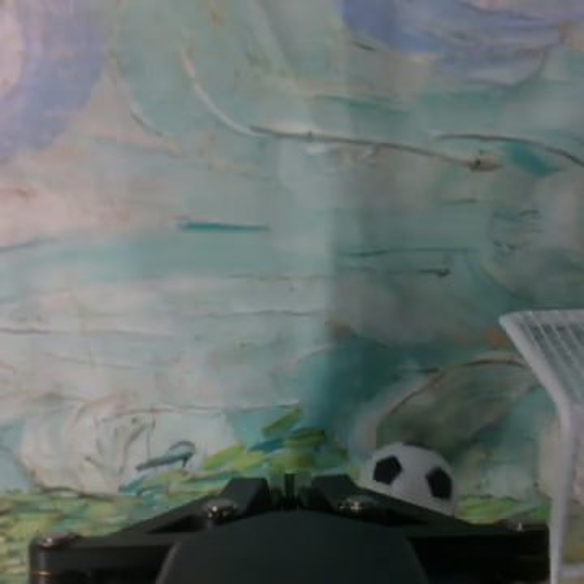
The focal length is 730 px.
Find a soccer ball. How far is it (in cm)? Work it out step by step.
Pixel: (407, 472)
Opposite edges: (368, 459), (452, 487)
Size in pixels = sqrt((452 - 368)^2 + (487 - 459)^2) = 89 px
Real size ≈ 3.0 cm
Depth = focal length * real size / size in pixels = 730 * 3.0 / 89 = 24.6 cm
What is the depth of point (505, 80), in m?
0.22
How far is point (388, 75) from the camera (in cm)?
21.4
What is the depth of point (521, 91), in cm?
21.7
